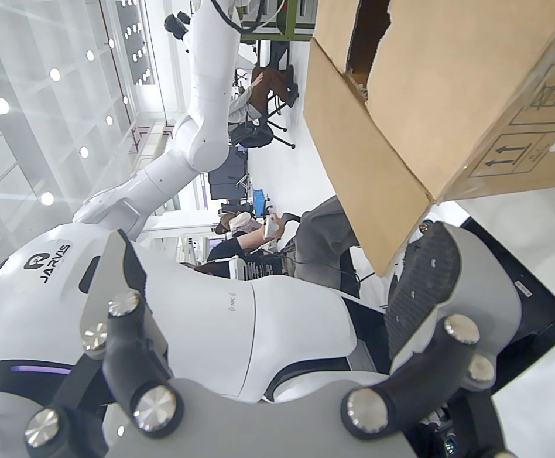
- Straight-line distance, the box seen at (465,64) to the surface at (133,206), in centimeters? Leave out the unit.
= 65.6
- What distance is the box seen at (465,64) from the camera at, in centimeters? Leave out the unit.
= 13.4
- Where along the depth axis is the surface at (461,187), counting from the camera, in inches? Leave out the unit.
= 6.6
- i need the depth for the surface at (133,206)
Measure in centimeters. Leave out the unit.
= 63.1
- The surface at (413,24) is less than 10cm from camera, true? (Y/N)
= N
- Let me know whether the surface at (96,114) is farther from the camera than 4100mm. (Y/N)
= Y
